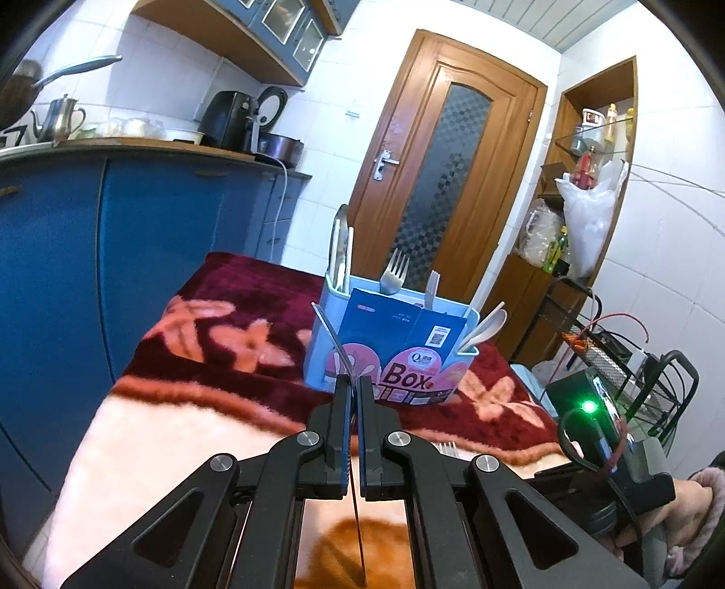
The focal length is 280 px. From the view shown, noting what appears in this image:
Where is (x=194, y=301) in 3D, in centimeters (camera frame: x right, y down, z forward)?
(-21.4, -1.1, 32.6)

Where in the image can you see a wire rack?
(635, 362)

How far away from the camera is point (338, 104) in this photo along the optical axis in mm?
1263

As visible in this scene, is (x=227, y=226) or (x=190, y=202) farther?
(x=227, y=226)

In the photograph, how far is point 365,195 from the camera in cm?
143.0

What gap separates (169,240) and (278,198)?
2.349ft

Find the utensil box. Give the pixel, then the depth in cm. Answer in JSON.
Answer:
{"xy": [390, 357], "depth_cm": 26.5}

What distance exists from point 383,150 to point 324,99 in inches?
18.72

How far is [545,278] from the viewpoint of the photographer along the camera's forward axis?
3.036 ft

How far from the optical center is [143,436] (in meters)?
0.151

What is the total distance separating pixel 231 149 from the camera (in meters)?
0.930

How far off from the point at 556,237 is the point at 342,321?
1.294m

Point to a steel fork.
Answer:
(333, 337)

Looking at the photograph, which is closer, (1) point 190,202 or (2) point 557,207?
(1) point 190,202

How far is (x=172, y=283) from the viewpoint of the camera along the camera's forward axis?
699 millimetres

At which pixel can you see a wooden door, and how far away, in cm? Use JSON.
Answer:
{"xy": [444, 181], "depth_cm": 135.3}

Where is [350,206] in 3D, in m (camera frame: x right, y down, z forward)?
(-0.033, -0.568, 1.463)

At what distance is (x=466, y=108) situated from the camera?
1164 millimetres

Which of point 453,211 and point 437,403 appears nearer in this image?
point 437,403

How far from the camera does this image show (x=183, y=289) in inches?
14.01

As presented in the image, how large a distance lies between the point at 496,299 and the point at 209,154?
54.22 inches
